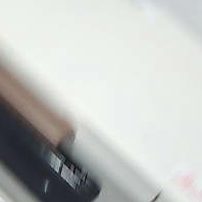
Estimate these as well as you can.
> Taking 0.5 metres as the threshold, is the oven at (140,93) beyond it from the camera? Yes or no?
No
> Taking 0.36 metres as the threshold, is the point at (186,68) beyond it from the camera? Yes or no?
Yes
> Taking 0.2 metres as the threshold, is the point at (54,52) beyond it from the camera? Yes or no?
Yes
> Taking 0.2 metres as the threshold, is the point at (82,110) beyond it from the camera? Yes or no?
Yes
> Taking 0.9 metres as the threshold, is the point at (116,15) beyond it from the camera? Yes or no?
No
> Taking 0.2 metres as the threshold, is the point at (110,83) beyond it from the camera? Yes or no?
Yes
